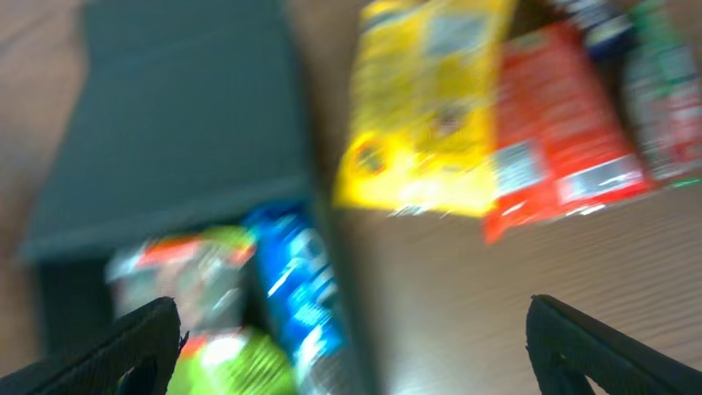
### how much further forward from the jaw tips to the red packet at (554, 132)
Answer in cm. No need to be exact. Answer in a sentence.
In the gripper's forward direction, the gap from the tips to the red packet at (554, 132) measures 17 centimetres.

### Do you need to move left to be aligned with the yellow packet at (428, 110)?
nope

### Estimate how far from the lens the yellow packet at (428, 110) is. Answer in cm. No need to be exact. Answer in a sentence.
The range from the camera to the yellow packet at (428, 110) is 25 centimetres.

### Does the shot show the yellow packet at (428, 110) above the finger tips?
Yep.

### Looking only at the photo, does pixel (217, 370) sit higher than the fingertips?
Nope.

